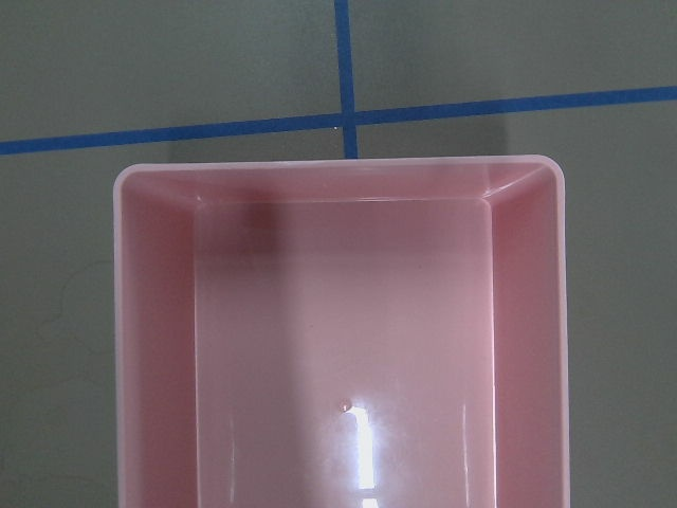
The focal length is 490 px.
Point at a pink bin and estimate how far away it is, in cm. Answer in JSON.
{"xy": [342, 328], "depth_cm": 36.5}
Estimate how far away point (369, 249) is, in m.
0.36
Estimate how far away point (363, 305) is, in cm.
36.5
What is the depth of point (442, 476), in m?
0.36
